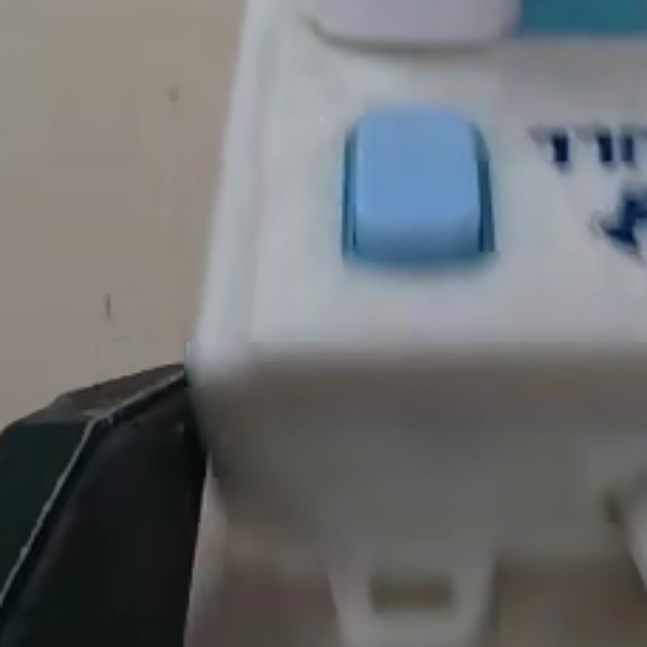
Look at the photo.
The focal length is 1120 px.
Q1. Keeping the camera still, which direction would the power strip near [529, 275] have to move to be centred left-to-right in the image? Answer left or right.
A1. Left.

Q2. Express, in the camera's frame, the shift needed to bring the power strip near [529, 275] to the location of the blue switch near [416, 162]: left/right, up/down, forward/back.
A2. 0.4 inches to the left, 0.4 inches up, 0.1 inches forward.

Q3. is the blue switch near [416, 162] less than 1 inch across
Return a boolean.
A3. True

